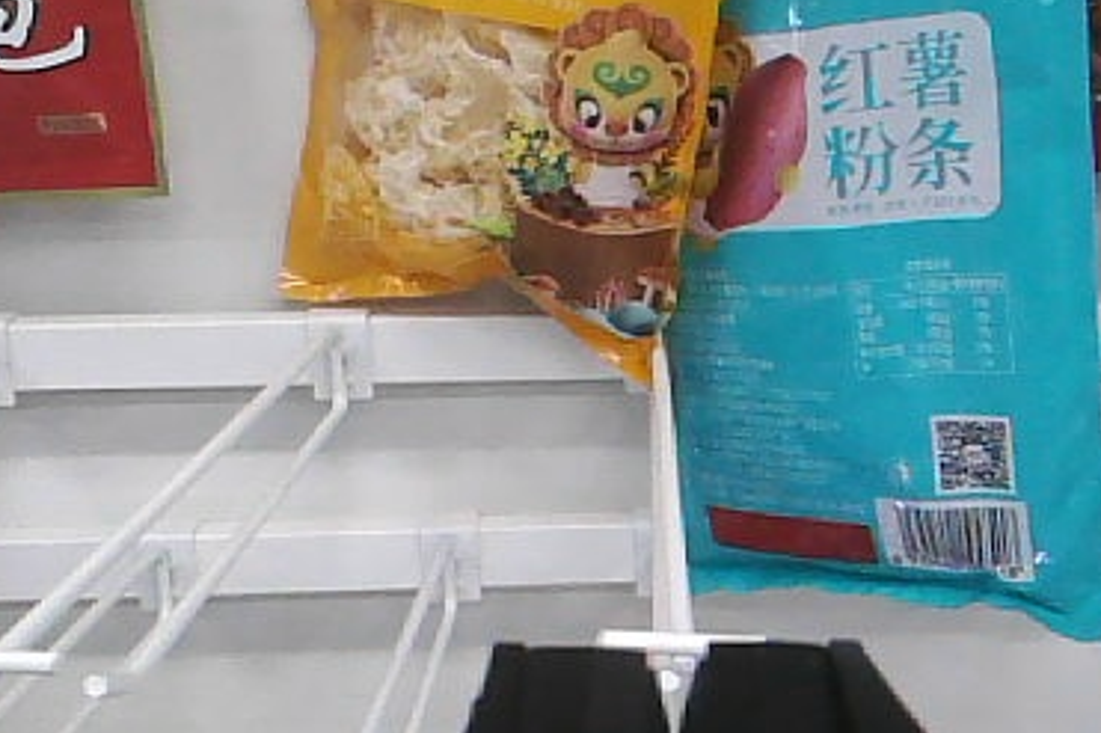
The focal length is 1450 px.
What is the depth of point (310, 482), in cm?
66.3
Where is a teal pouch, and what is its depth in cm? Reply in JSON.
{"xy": [885, 327], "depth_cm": 53.5}
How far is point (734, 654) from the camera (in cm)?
12.0
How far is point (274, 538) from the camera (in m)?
0.648
